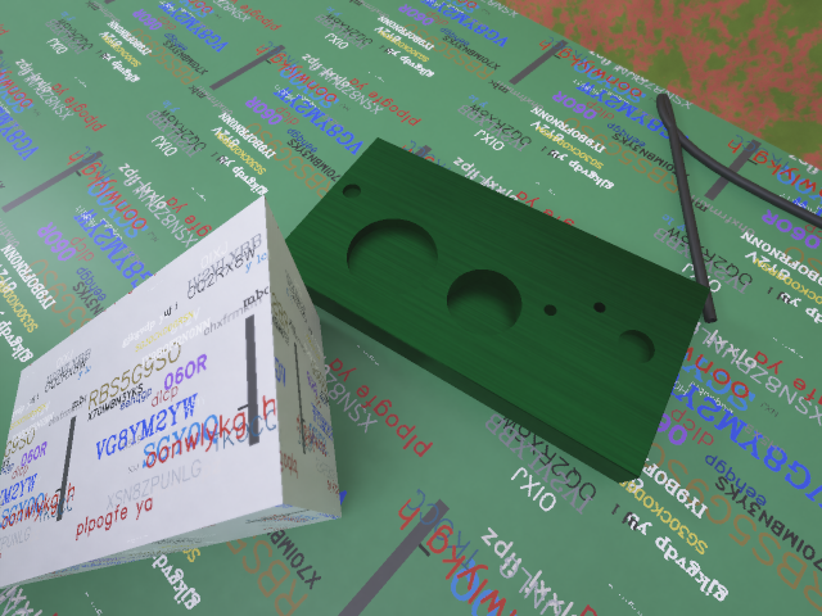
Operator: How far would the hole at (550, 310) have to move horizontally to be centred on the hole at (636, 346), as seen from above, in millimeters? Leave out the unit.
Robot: 44
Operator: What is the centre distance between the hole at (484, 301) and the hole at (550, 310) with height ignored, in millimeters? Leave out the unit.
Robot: 34
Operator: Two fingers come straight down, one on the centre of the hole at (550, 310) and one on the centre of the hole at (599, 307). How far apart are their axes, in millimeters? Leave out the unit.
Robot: 26
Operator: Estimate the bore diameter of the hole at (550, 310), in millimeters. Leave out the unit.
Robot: 7
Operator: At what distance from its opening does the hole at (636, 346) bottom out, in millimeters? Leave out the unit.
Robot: 5
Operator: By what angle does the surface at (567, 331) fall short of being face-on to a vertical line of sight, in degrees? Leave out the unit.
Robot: 0
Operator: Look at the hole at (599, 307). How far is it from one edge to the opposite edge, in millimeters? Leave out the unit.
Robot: 6
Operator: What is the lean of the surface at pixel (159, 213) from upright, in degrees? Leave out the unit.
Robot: 90
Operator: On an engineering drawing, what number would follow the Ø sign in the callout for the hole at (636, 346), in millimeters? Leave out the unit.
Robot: 18
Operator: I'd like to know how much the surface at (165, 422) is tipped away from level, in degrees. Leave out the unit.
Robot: 33
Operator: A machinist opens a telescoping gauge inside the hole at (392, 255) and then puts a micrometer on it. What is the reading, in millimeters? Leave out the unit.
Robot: 50
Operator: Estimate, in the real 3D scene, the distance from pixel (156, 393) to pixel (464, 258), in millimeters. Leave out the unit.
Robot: 158
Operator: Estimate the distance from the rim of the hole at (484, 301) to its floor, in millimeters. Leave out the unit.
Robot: 16
